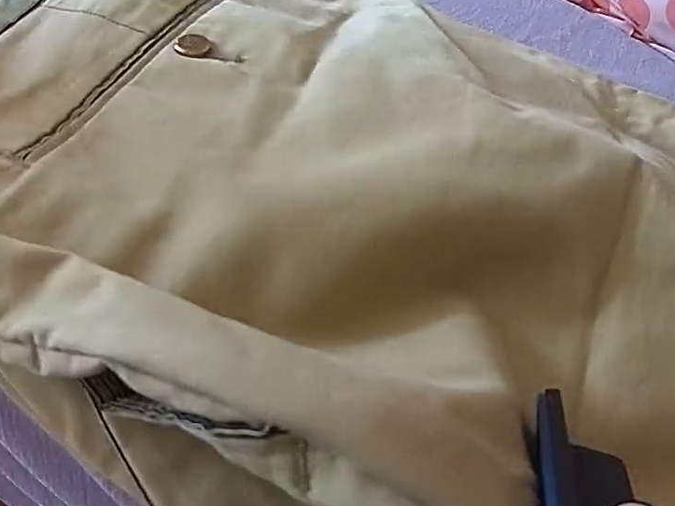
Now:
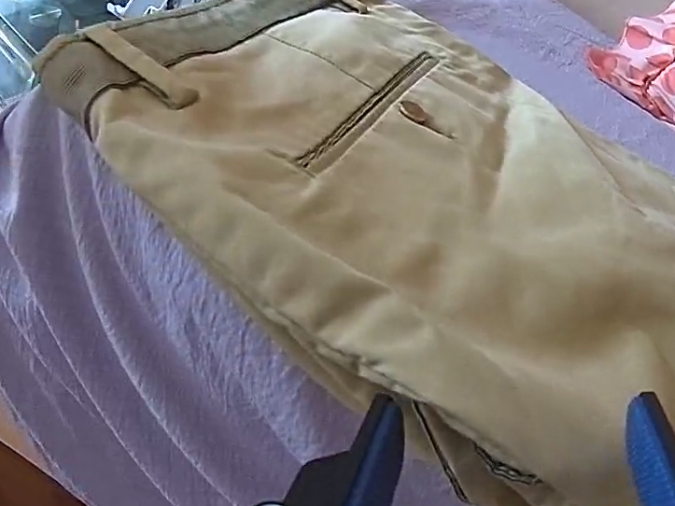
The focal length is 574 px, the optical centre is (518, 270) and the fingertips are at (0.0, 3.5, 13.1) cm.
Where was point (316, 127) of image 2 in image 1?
[60, 102]
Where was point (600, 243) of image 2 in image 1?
[431, 156]
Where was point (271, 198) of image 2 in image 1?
out of view
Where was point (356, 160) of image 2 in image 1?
[95, 128]
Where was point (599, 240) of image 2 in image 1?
[431, 153]
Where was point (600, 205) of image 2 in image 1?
[444, 106]
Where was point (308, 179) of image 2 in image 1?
[21, 171]
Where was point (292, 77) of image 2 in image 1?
[53, 48]
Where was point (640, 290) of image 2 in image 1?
[490, 213]
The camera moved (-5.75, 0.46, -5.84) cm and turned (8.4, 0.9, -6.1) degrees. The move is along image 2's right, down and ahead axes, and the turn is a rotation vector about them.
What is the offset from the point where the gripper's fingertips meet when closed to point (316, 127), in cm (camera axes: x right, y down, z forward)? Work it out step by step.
In image 1: (60, 102)
Lens distortion: too large to triangulate
Depth ≈ 17.9 cm
Right of the camera ≈ -6.7 cm
Down from the camera ≈ -4.7 cm
From the fingertips = (right, down, depth) − fingertips = (-6.7, -4.7, 17.9) − (0.0, 3.5, 13.1) = (-6.7, -8.2, 4.8) cm
Between the fingers? no
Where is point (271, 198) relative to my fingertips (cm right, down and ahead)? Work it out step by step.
In image 1: out of view, so can't triangulate
Depth ≈ 14.6 cm
Right of the camera ≈ -6.8 cm
Down from the camera ≈ -2.0 cm
From the fingertips = (right, down, depth) − fingertips = (-6.8, -2.0, 14.6) − (0.0, 3.5, 13.1) = (-6.8, -5.5, 1.5) cm
Between the fingers? no
